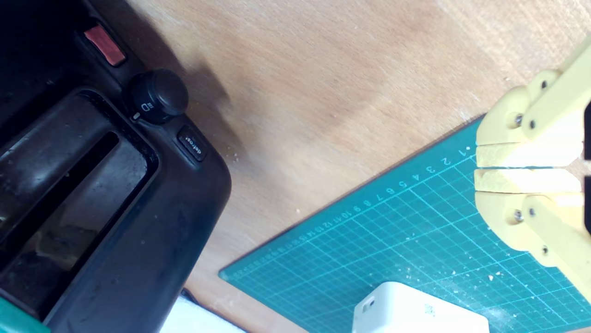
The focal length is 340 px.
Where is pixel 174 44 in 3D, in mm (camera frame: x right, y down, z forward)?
(-93, -108, 285)

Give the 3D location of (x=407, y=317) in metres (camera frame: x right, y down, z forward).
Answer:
(0.139, 0.163, 0.393)

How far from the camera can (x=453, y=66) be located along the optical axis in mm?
237

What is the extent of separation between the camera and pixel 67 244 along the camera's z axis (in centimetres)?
19.4

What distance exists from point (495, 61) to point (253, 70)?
175mm

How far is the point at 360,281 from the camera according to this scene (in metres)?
0.443

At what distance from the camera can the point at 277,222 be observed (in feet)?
1.358

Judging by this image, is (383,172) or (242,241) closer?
(383,172)

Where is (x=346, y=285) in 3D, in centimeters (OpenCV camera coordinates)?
(8.2, 14.7, 45.8)

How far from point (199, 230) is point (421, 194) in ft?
0.665

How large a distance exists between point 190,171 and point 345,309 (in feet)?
1.135

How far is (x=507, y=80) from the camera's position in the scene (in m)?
0.234

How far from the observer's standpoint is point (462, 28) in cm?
22.0

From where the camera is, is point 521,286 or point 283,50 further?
point 521,286

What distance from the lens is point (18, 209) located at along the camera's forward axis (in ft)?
0.585

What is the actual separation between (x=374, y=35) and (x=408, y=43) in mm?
24

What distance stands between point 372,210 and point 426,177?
0.223 feet

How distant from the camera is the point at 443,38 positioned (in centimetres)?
22.7

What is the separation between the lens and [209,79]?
0.982 feet

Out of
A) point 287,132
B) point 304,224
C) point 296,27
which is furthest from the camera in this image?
point 304,224

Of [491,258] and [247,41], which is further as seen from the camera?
[491,258]

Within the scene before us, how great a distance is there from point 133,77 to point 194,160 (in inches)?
2.96

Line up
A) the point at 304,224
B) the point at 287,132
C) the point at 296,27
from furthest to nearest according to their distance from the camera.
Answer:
the point at 304,224
the point at 287,132
the point at 296,27
